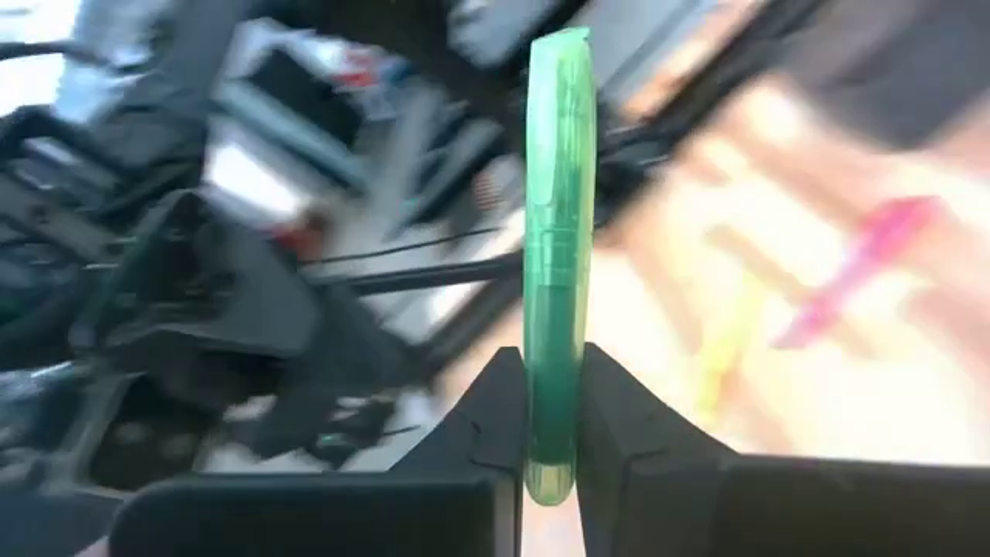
The green marker at pixel (x=562, y=121) — how long is it? Use inches.

3

Depth estimate for the red marker at pixel (x=899, y=218), please. Use inches.

14

With the gripper opened to 1 in, will the green marker at pixel (x=562, y=121) fit between the fingers? Answer yes or no.

Yes.

